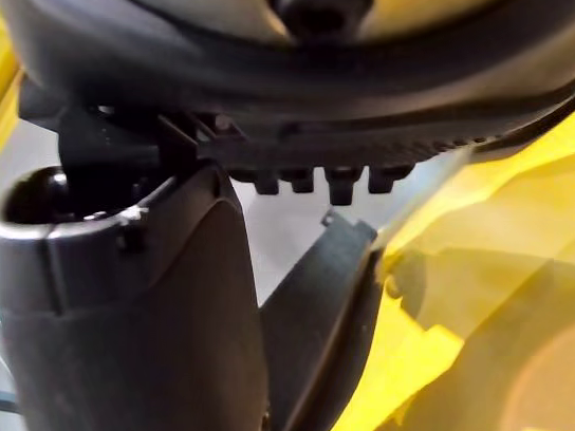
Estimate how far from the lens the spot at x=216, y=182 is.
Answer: About 0.059 meters.
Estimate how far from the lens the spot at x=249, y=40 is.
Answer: About 0.048 meters.
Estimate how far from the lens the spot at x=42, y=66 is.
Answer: About 0.054 meters.
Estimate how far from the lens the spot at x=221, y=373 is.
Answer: About 0.061 meters.
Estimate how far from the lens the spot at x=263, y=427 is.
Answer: About 0.077 meters.
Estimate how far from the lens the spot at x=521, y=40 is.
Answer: About 0.048 meters.
